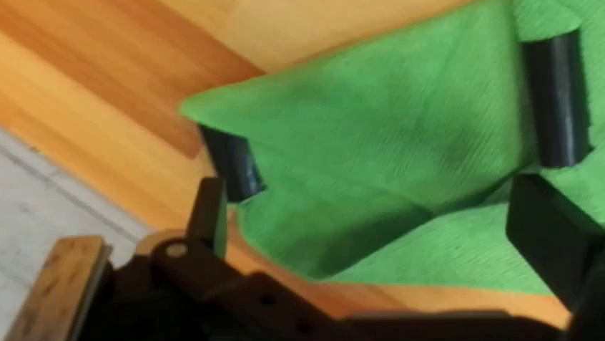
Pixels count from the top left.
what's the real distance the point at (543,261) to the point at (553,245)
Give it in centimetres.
0.7cm

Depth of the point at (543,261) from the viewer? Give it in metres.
0.145m

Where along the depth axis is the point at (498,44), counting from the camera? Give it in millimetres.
191mm

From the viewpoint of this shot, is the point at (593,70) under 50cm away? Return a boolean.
true

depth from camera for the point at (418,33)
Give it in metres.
0.195m

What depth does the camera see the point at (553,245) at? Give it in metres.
0.140m

